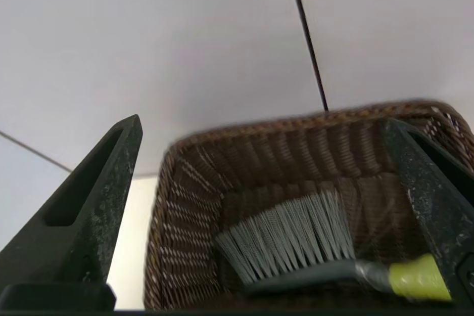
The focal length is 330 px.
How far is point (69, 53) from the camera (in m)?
0.291
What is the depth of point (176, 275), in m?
0.328
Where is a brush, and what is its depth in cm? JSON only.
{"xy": [287, 248], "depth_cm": 29.8}
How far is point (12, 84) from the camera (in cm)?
33.5
